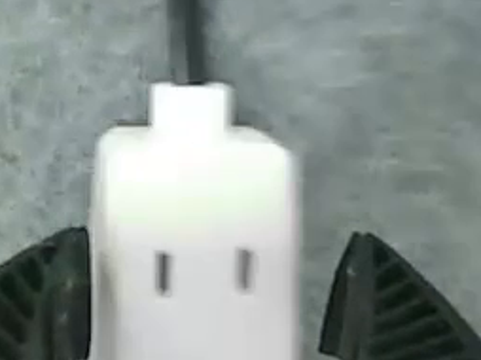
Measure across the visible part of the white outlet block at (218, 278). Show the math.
Actual size: about 3.0 cm
Endpoints: (91, 278), (298, 278)
Size in the image = 298 - 91 = 207 px
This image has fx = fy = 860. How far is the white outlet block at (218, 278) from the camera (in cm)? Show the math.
Depth = focal length * actual size / size in the image = 860 * 3.0 / 207 = 12.5 cm
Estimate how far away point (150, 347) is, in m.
0.123
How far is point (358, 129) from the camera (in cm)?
14.6
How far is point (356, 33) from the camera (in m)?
0.143
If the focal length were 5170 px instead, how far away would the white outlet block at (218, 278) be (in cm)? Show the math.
Depth = focal length * actual size / size in the image = 5170 * 3.0 / 207 = 74.9 cm
